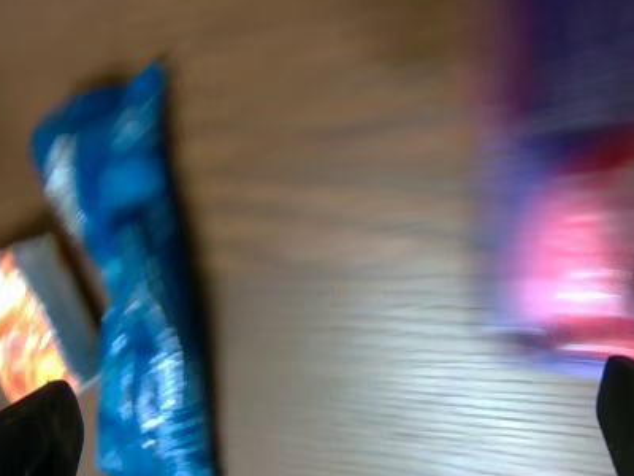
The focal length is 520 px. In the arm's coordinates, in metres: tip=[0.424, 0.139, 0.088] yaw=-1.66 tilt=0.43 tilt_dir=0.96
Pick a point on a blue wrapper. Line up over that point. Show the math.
Blue wrapper: pixel (95, 143)
Going straight down, the gripper lands at: (428, 268)
Offset right in the image ≈ -0.114 m
Offset up in the image ≈ 0.044 m
Image right, in the arm's axes = (cos(yaw), sin(yaw)) = (cos(-1.66), sin(-1.66)) = (-0.089, -0.996)
Image up, in the arm's axes = (-sin(yaw), cos(yaw)) = (0.996, -0.089)
Move = offset right * image right + offset up * image up = -0.114 * (-0.089, -0.996) + 0.044 * (0.996, -0.089) = (0.054, 0.110) m
Goal = tip + move = (0.424, 0.139) + (0.054, 0.110) = (0.478, 0.249) m
Length of the move = sqrt(0.054^2 + 0.110^2) = 0.123 m
Lined up before the move (within 0.02 m)? 0.123 >= 0.02, so no
